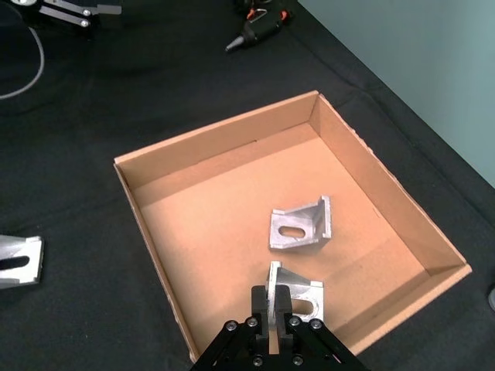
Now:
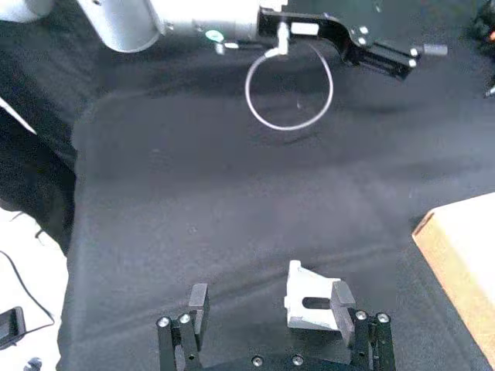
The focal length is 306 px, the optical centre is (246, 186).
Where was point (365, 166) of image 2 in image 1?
[97, 129]
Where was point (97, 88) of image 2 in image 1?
out of view
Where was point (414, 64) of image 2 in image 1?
[87, 24]
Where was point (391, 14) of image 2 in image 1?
out of view
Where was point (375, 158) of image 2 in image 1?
[109, 119]
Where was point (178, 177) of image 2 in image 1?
out of view
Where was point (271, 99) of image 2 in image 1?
[11, 67]
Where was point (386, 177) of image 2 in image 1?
[115, 137]
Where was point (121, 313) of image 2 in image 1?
out of view
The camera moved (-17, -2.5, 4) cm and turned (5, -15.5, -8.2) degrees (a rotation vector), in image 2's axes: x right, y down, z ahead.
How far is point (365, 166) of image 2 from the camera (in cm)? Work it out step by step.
Match in image 1: (97, 129)
Lens distortion: small
Corrected for the turn = (97, 129) rotated by (-5, 15.5, 8.2) degrees = (197, 147)
Shift in x = 197 - 365 = -168 px
Pixels from centre = 197 - 246 = -49 px
Depth = (focal length * move right - pixels from centre * move ahead) / shift = (306 * (-17) - (-49) * 4) / (-168) = (-5202 - (-196)) / (-168) = -5006 / (-168) = 29.8 cm
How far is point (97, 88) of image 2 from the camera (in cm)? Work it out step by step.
Match in image 1: out of view, so can't triangulate
Estimated depth ~ 38.3 cm
